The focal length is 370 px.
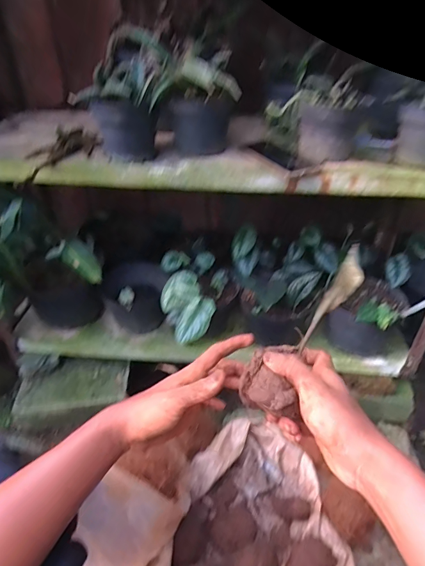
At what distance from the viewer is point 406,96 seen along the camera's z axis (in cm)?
61.9

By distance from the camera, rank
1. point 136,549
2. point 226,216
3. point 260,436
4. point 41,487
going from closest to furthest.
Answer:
point 41,487, point 136,549, point 260,436, point 226,216

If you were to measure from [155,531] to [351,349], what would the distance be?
557 millimetres

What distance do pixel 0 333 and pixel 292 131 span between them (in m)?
1.090

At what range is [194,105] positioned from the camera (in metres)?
0.626

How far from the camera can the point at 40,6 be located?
94.7cm

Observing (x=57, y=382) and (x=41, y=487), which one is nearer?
(x=41, y=487)

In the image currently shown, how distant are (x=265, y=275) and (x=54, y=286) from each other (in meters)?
0.543

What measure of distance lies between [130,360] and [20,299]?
522 millimetres

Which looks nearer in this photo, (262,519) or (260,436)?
(262,519)

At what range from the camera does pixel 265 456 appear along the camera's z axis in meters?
0.831

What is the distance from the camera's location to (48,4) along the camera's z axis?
38.02 inches

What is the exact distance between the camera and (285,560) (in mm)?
661

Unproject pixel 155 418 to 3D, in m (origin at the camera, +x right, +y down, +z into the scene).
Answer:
(-0.055, 0.132, 0.361)

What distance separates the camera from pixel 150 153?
69.7cm

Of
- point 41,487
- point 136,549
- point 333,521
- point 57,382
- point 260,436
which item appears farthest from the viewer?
point 57,382

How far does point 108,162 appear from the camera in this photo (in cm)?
67.1

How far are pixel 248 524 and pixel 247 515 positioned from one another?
0.60 inches

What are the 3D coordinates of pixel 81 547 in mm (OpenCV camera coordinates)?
(-149, 301, 424)

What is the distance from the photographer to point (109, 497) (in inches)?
23.10

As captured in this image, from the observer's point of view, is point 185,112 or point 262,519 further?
point 262,519

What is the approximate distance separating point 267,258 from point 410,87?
475 mm

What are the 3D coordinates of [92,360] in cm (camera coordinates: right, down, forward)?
(-31.4, 20.3, 97.4)
